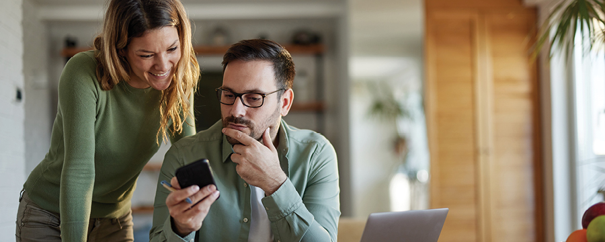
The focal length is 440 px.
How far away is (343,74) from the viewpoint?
178 inches

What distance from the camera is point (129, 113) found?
143 cm

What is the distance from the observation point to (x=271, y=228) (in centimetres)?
135

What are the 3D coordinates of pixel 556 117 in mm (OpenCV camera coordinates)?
(2288, -27, 3986)

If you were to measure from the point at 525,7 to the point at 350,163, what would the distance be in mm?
2186

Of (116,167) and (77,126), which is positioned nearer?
(77,126)

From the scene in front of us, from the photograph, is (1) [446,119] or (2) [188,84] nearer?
(2) [188,84]

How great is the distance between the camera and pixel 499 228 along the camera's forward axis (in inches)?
158

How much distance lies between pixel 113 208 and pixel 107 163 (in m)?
0.21

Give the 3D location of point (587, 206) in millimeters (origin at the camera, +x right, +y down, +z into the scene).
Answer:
(2461, 741, 3832)

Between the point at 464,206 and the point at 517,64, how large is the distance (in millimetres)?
1406

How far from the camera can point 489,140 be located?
4.03 m

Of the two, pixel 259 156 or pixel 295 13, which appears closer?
pixel 259 156

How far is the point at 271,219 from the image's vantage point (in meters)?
1.21

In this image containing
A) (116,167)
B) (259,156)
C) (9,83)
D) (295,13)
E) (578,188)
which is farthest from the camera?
(295,13)

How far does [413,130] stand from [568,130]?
4.40ft

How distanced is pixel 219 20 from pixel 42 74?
1920 mm

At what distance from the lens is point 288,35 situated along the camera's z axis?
5020mm

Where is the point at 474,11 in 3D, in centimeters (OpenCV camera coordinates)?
(158, -100, 407)

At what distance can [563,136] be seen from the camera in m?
3.98

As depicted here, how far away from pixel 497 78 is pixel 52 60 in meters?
4.59

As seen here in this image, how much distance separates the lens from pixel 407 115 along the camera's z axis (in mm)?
4352

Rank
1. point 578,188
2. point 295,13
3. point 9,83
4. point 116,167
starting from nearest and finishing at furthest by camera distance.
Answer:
point 116,167, point 9,83, point 578,188, point 295,13
